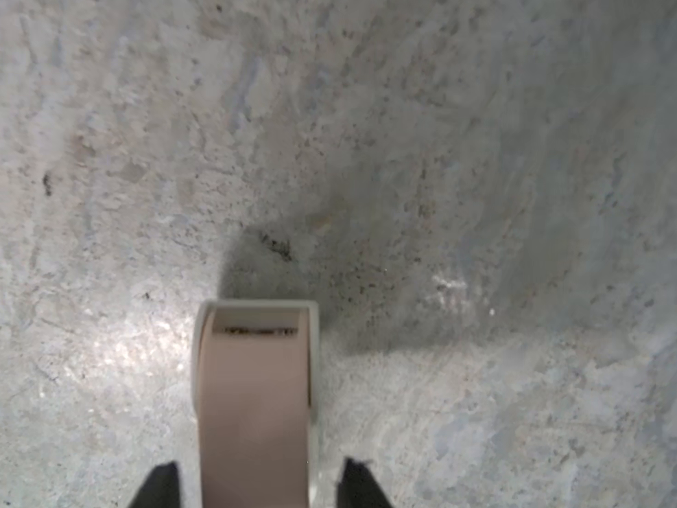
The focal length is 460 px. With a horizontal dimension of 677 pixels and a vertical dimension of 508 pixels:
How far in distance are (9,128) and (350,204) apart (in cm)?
8.4

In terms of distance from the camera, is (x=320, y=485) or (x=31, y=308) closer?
(x=31, y=308)

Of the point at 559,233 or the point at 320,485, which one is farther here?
the point at 320,485

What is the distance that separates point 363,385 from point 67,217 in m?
0.09

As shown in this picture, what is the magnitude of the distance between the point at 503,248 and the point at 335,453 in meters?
0.07

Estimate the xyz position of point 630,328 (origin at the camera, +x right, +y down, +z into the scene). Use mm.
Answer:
(68, 16, 128)

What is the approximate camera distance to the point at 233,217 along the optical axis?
0.11 m

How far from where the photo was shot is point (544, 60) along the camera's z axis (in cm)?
10.5

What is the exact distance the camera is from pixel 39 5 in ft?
0.29

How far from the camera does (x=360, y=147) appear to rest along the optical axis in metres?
0.11

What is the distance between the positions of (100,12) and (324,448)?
0.391ft

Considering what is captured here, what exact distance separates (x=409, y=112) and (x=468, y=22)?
0.065 ft

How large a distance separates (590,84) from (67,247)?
4.94 inches

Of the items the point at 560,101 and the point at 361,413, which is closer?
the point at 560,101

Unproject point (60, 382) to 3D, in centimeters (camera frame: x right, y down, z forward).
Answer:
(-8.0, 3.5, 12.3)

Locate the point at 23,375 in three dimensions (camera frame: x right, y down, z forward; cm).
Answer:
(-9.1, 3.3, 12.1)

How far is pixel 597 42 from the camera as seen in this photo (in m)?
0.10

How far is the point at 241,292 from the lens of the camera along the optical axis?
0.12 m

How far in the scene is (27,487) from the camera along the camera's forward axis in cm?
13.5

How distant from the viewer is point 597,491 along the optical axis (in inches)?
5.68

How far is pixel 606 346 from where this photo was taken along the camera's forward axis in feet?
0.42
